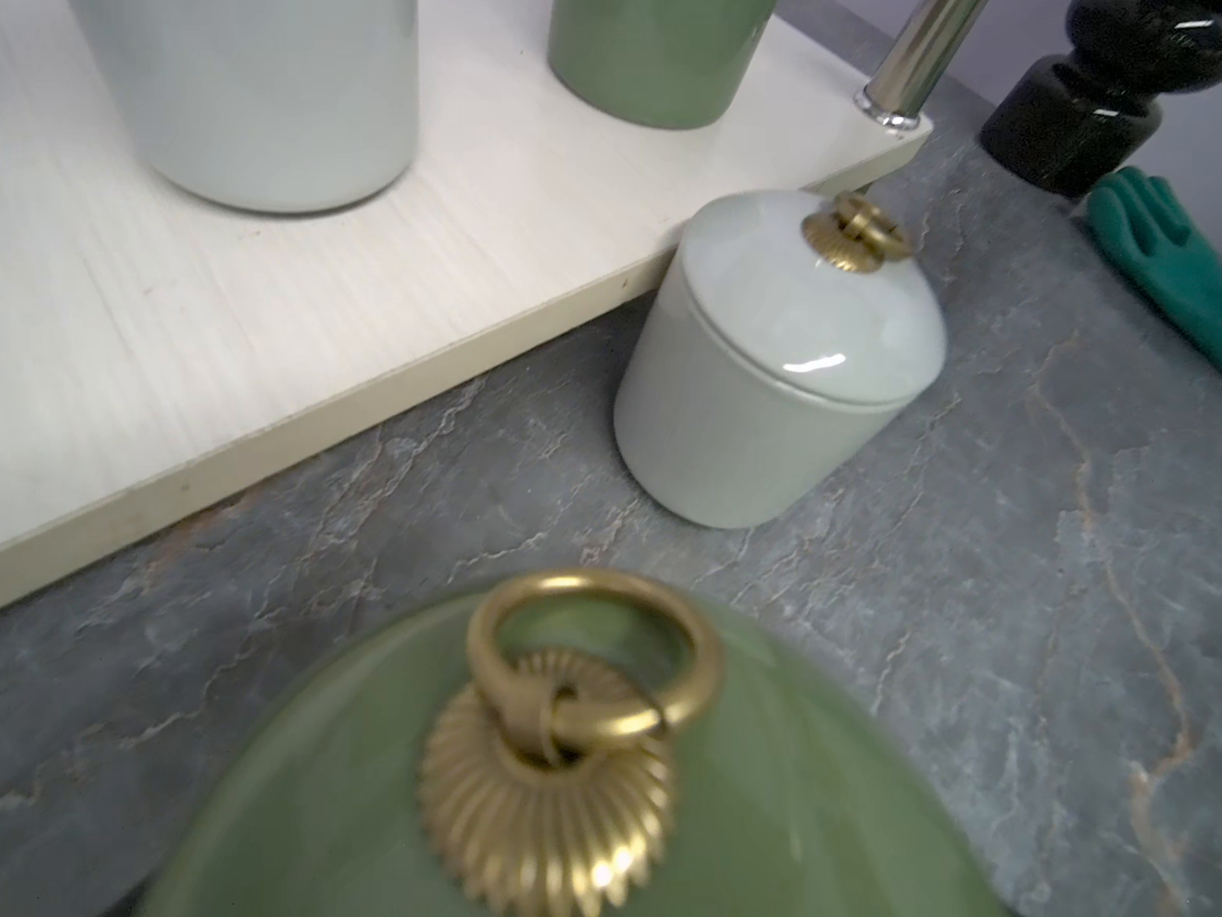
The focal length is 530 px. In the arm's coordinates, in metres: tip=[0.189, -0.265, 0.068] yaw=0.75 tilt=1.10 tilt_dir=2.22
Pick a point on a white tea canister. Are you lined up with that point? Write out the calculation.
White tea canister: pixel (792, 342)
Where the gripper would land, going straight down: (505, 773)
Gap right in the image ~ 0.054 m
Gap up in the image ~ 0.075 m
Image right, in the arm's axes = (cos(yaw), sin(yaw)) = (cos(0.75), sin(0.75)) = (0.732, 0.682)
Image up, in the arm's axes = (-sin(yaw), cos(yaw)) = (-0.682, 0.732)
Move = gap right * image right + gap up * image up = 0.054 * (0.732, 0.682) + 0.075 * (-0.682, 0.732) = (-0.012, 0.092) m
Target = tip + move = (0.189, -0.265) + (-0.012, 0.092) = (0.177, -0.173) m
Length of the move = sqrt((-0.012)**2 + 0.092**2) = 0.093 m
Lined up (within 0.02 m)? 0.093 >= 0.02, so no
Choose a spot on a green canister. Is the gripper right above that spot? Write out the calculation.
Green canister: pixel (651, 38)
Where the gripper would land, going straight down: (505, 773)
Gap right in the image ~ 0.029 m
Gap up in the image ~ 0.190 m
Image right, in the arm's axes = (cos(yaw), sin(yaw)) = (cos(0.75), sin(0.75)) = (0.732, 0.682)
Image up, in the arm's axes = (-sin(yaw), cos(yaw)) = (-0.682, 0.732)
Move = gap right * image right + gap up * image up = 0.029 * (0.732, 0.682) + 0.190 * (-0.682, 0.732) = (-0.108, 0.159) m
Target = tip + move = (0.189, -0.265) + (-0.108, 0.159) = (0.081, -0.106) m
Length of the move = sqrt((-0.108)**2 + 0.159**2) = 0.192 m
Lined up (within 0.02 m)? 0.192 >= 0.02, so no
